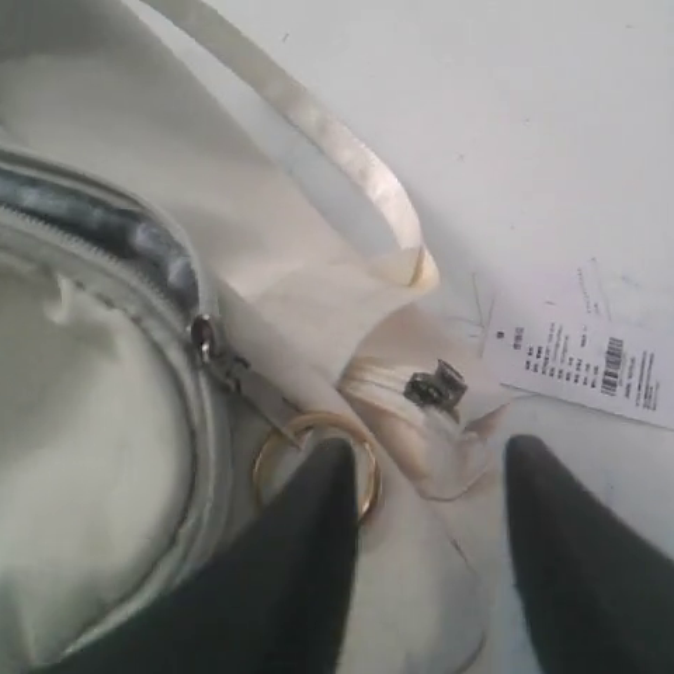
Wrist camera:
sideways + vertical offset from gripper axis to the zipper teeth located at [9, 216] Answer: Left by 93 millimetres, up by 38 millimetres.
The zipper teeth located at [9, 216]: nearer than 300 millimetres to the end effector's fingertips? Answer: Yep.
